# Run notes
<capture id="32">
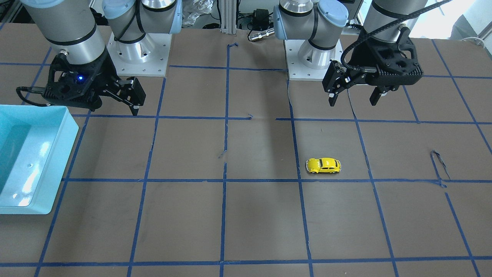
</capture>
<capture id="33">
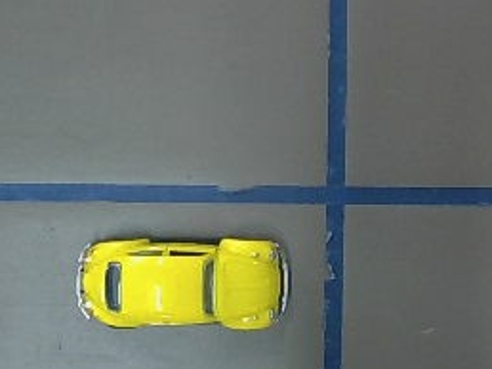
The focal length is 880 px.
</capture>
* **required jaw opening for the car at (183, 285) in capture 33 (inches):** 1.8
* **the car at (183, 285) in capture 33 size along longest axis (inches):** 4.5
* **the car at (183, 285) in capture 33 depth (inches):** 18.0
